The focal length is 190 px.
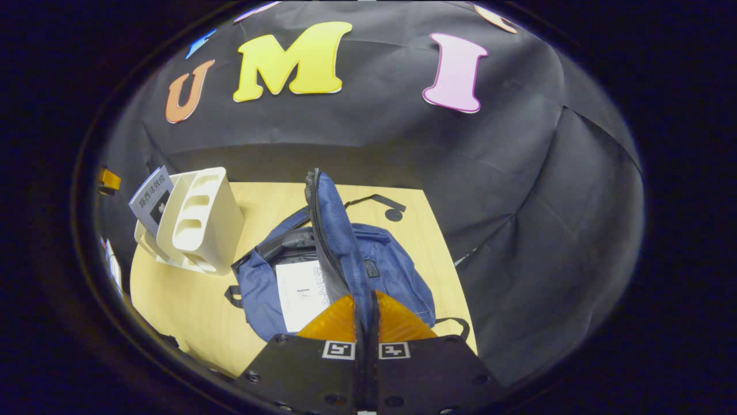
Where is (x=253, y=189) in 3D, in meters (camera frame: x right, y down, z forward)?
(-0.408, -0.153, 0.606)

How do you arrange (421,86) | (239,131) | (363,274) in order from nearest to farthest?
1. (363,274)
2. (421,86)
3. (239,131)

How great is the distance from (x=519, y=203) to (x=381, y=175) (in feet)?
1.957

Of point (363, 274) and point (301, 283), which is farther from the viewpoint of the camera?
point (301, 283)

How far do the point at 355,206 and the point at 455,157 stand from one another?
37.6cm

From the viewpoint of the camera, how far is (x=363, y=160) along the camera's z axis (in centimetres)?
56.4

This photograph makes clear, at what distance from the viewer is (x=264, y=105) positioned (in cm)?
39.3

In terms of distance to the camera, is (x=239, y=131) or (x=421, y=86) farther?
(x=239, y=131)

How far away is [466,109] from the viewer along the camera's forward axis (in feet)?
1.200

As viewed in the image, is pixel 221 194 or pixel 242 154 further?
pixel 242 154

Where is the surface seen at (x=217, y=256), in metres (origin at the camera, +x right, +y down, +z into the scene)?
(-0.335, 0.081, 0.332)

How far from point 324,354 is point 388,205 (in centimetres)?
57.8

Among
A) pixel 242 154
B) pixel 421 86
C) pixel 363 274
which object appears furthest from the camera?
pixel 242 154

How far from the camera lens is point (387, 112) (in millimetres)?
421

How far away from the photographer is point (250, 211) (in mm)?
534

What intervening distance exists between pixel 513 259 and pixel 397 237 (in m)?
0.598

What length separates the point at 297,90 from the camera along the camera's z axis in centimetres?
36.8

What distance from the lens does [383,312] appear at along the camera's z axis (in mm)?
109

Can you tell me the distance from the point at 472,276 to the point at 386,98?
99.5 centimetres

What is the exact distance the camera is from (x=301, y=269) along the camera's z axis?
399 mm

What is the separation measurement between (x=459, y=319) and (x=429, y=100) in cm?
62.0

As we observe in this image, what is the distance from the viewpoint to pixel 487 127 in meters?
0.419

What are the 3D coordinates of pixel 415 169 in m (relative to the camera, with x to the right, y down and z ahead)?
(0.173, -0.216, 0.598)
